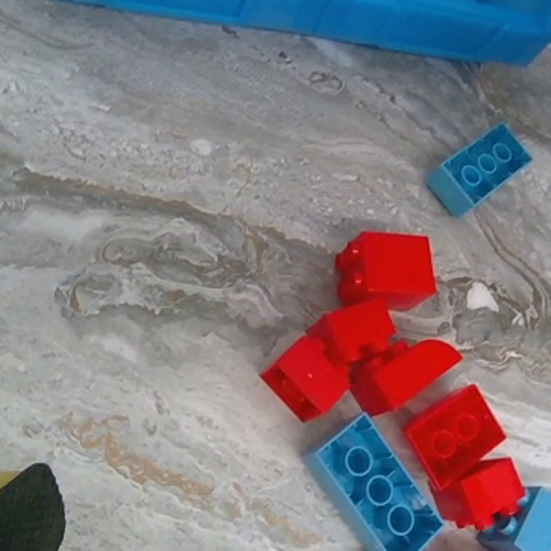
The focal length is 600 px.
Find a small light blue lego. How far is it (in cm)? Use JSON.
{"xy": [354, 466], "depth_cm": 27.6}
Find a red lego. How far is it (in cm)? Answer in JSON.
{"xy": [456, 431], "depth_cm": 29.2}
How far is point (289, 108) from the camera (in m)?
0.346
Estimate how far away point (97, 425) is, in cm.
25.5
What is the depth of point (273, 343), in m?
0.295
